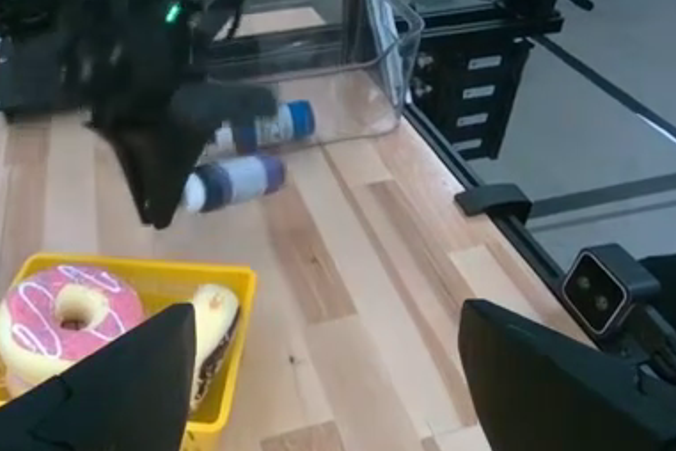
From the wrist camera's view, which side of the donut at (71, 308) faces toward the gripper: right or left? right
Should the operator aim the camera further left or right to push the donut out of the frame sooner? right
